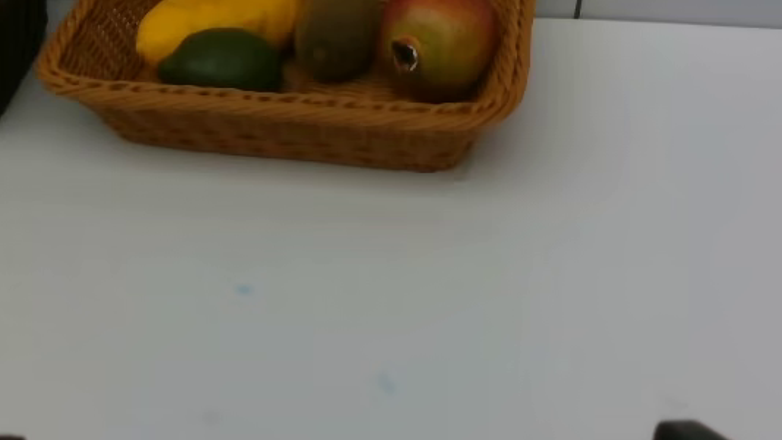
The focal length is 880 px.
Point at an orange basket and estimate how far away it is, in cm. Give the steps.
Position in the image: (283, 135)
Edges: (49, 37), (528, 61)
Apparent span = √((528 − 49)² + (61 − 37)²) = 480 px
Physical span ≈ 29.8 cm
Depth = focal length × physical span / apparent span = 880 × 29.8 / 480 = 54.6 cm
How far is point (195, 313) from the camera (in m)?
0.493
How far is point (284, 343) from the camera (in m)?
0.473
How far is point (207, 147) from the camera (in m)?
0.579
